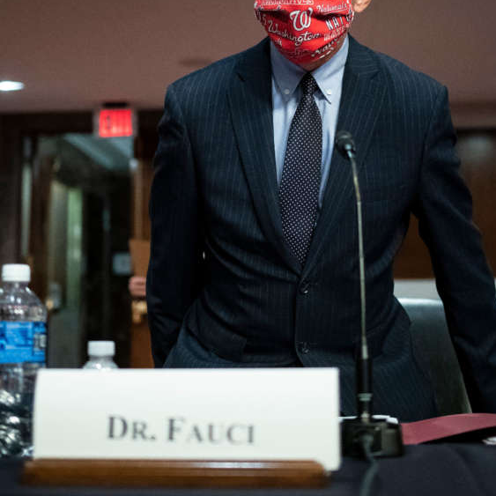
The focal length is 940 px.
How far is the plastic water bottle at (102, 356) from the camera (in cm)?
128.2
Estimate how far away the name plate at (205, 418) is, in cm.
91.3
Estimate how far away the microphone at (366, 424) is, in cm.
104.4
